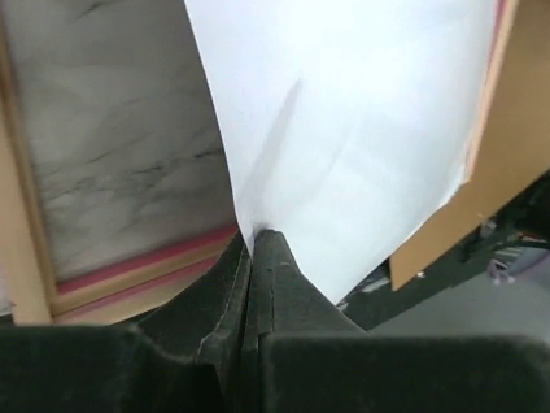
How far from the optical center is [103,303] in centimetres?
27.0

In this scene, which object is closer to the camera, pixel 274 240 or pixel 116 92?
pixel 274 240

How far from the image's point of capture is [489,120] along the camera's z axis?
40.7cm

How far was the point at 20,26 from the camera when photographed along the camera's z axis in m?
0.192

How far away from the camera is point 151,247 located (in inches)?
11.18

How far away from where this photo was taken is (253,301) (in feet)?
0.301

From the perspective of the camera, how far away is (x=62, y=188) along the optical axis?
0.236 meters

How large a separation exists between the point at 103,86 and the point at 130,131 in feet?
0.088

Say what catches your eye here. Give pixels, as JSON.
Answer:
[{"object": "white sheet", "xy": [357, 55]}]

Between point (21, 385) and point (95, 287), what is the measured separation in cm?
25.0

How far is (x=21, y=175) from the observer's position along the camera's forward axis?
0.714ft

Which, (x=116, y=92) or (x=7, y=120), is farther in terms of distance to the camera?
(x=116, y=92)

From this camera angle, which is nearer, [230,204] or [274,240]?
[274,240]

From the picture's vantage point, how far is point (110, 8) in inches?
8.18

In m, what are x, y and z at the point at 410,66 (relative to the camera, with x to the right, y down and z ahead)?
(0.079, -0.081, 0.289)

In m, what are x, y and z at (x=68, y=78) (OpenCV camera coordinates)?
(-0.087, -0.054, 0.212)

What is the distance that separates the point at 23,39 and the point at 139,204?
9.9cm

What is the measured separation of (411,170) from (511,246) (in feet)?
1.033
